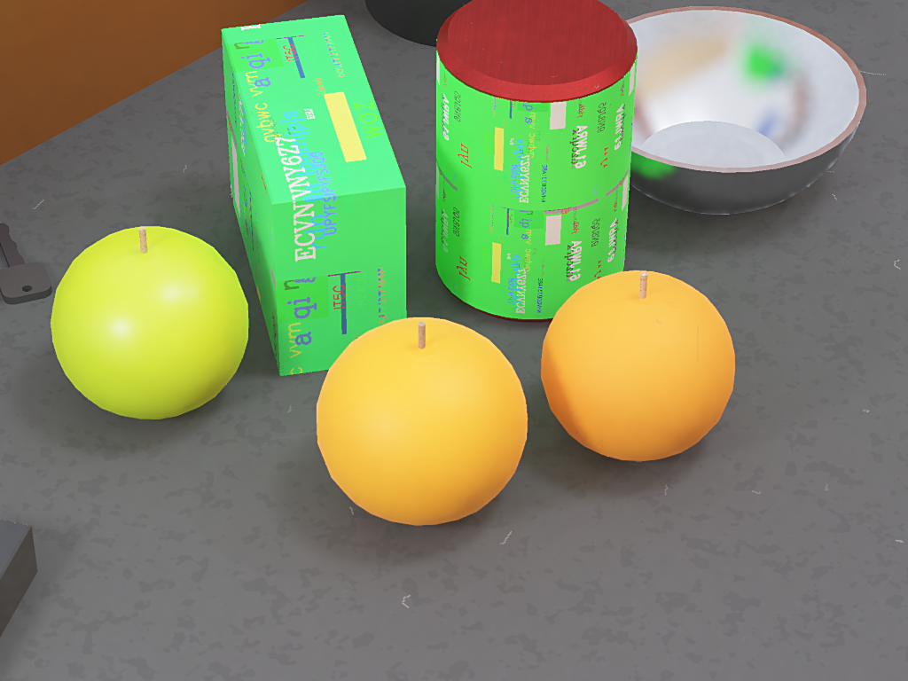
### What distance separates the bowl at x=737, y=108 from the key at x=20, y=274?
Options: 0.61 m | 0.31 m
0.31 m

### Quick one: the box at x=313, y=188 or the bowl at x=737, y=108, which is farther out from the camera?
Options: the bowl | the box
the bowl

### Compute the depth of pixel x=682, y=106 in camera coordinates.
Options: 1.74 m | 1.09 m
1.09 m

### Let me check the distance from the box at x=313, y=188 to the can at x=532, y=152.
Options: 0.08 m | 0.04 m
0.08 m

